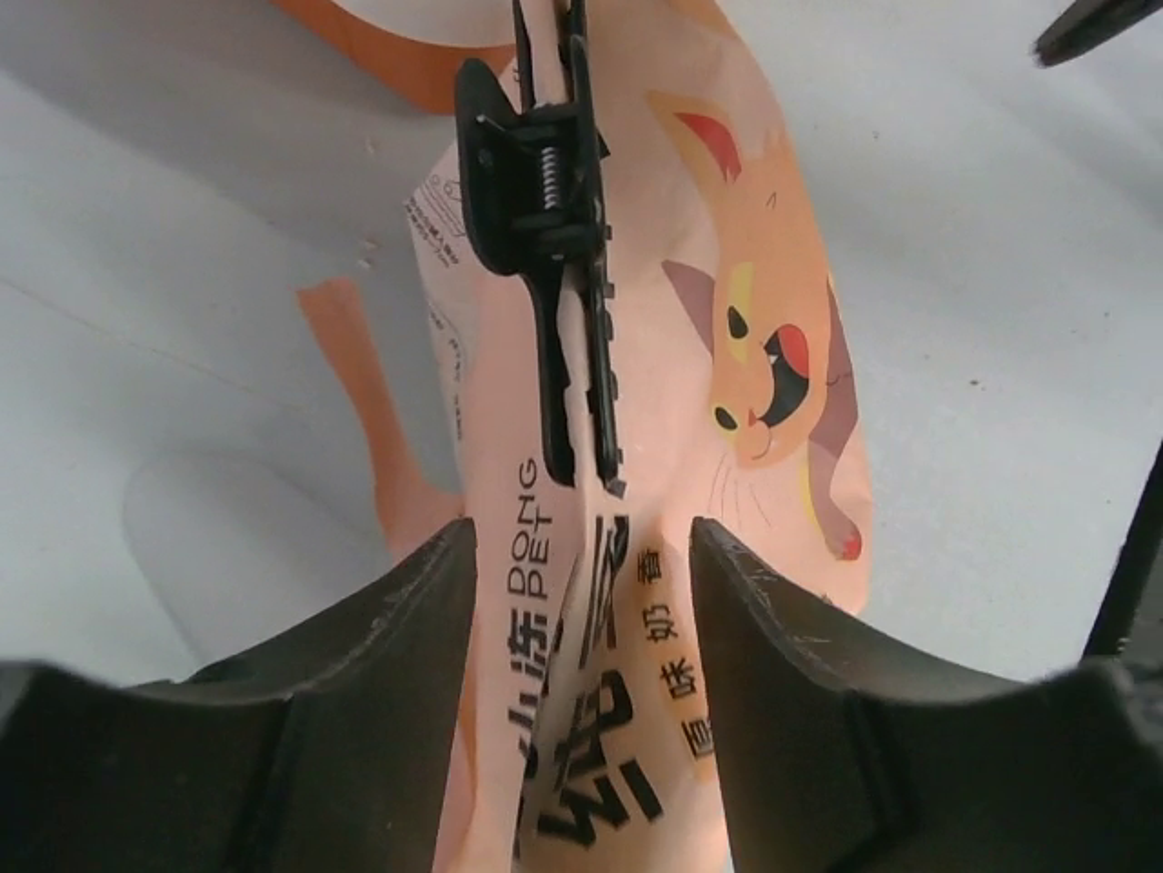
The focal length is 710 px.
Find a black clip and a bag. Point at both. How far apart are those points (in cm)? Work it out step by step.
Black clip: pixel (531, 173), depth ≈ 12.2 cm
Bag: pixel (584, 755), depth ≈ 13.8 cm
Difference in the image plane ≈ 10.8 cm
Depth difference = 13.8 - 12.2 = 1.6 cm
Distance = √(difference in the image plane² + depth difference²) = √(10.8² + 1.6²) = 10.9 cm
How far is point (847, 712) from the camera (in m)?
0.06
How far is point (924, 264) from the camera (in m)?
0.34
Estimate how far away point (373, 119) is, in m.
0.29
